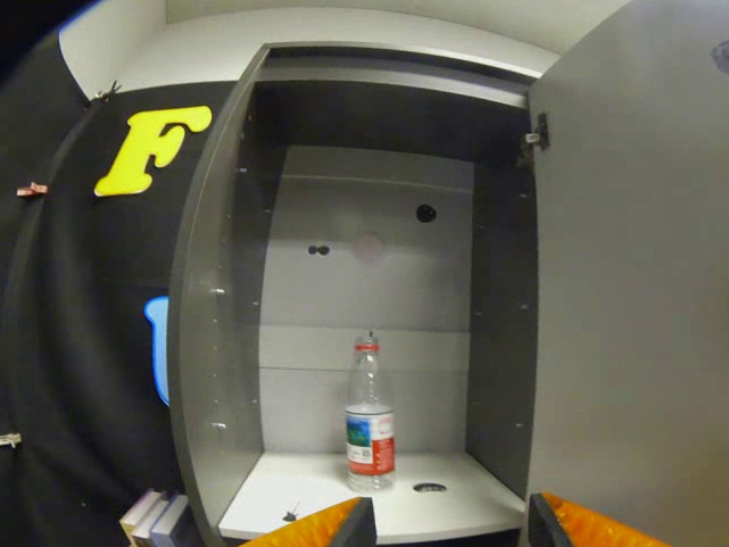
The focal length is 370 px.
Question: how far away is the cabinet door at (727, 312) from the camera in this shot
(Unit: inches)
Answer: 4.9 inches.

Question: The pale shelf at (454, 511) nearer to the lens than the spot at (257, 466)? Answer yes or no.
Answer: Yes.

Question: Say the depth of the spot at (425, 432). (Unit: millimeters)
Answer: 561 millimeters.

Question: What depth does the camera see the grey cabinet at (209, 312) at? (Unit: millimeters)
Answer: 365 millimeters.

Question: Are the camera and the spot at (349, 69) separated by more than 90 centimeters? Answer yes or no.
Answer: No.

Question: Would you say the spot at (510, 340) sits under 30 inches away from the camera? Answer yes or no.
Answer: Yes.

